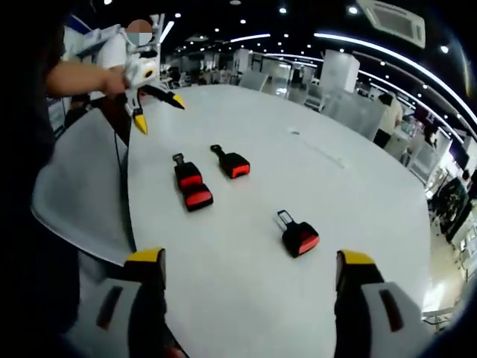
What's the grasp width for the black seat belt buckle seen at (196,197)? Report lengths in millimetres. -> 48mm
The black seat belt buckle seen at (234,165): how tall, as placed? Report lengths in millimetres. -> 29mm
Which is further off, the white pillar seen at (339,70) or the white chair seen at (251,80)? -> the white pillar
